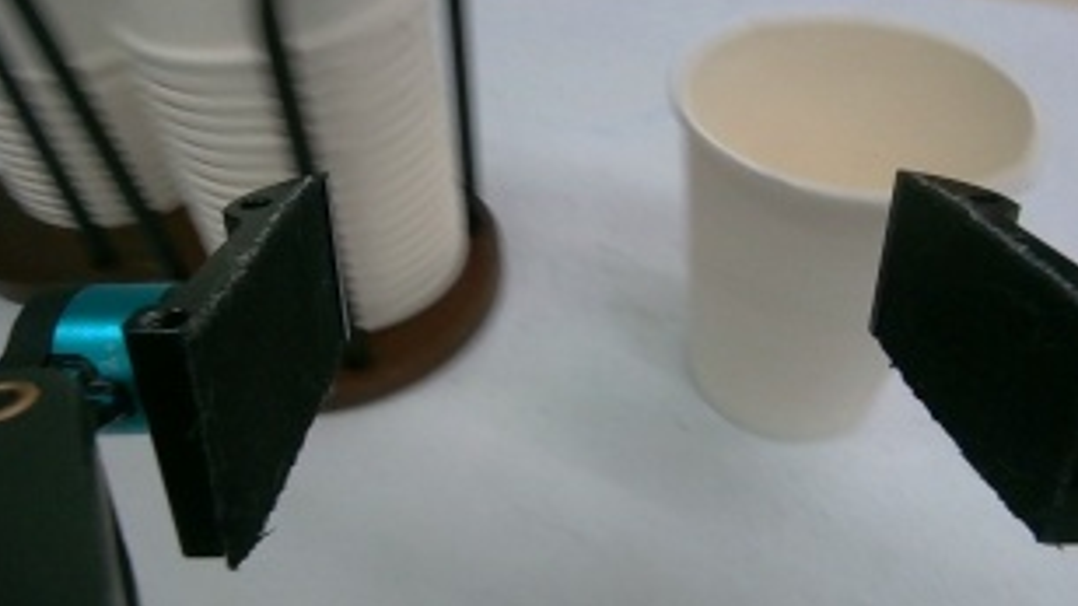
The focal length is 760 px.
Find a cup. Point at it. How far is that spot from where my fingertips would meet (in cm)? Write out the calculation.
Where the fingertips would meet: at (608, 306), depth ≈ 11.2 cm
Cup: at (838, 218), depth ≈ 14.5 cm
Forward = object depth - fingertip depth = 14.5 - 11.2 = 3.3 cm
Right of the fingertips ≈ 4.7 cm
Down from the fingertips ≈ -1.5 cm
Distance = sqrt(forward^2 + right^2 + down^2) = sqrt(3.3^2 + 4.7^2 + (-1.5)^2) = 5.9 cm
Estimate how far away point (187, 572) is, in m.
0.18
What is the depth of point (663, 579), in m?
0.17
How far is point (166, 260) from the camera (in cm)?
22.0
